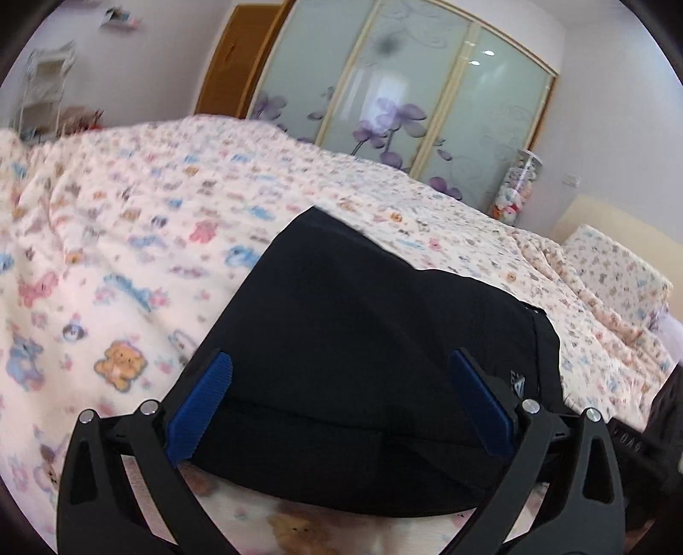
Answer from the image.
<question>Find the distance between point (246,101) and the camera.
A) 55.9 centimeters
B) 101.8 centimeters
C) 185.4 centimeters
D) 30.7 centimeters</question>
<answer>C</answer>
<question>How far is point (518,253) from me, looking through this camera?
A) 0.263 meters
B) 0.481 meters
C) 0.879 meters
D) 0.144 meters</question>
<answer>C</answer>
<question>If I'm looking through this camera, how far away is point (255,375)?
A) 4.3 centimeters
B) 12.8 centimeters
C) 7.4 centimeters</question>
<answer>B</answer>
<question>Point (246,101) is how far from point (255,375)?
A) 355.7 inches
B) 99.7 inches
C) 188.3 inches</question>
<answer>B</answer>
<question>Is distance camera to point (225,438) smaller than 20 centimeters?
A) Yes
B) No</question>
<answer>A</answer>
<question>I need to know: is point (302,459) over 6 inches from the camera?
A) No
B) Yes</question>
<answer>A</answer>
